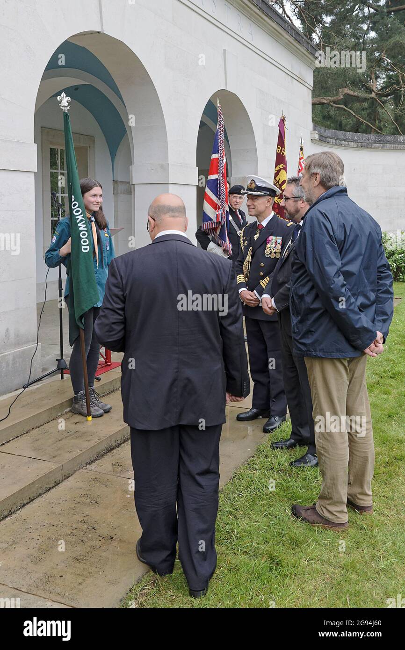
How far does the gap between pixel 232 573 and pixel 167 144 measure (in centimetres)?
570

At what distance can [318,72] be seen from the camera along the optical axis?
842 inches

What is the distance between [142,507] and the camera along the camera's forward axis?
9.09 ft

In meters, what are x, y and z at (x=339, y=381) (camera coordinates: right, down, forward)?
(0.76, 0.31, 3.19)

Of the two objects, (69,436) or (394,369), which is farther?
(394,369)

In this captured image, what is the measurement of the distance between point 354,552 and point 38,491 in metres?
1.98

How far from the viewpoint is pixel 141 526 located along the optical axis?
284 centimetres

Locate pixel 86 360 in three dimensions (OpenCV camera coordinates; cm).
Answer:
(-95, 29, 475)

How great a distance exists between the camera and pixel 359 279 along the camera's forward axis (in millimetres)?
3141

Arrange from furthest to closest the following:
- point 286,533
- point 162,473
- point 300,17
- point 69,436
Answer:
point 300,17 > point 69,436 > point 286,533 > point 162,473

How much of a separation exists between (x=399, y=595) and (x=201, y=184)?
1417 cm

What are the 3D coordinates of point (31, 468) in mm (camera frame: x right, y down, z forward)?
(-1134, 954, 3816)

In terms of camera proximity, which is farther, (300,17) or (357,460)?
(300,17)

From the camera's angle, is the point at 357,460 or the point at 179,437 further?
the point at 357,460

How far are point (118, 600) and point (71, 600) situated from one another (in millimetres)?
217

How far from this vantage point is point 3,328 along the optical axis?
486cm

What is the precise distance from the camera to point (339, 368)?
3.17 metres

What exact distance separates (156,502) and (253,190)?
282 cm

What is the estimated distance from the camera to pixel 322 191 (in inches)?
129

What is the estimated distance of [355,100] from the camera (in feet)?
76.1

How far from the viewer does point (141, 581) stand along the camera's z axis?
2828 mm

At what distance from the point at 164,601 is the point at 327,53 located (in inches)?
825

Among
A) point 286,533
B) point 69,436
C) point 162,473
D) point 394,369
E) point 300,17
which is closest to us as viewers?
point 162,473
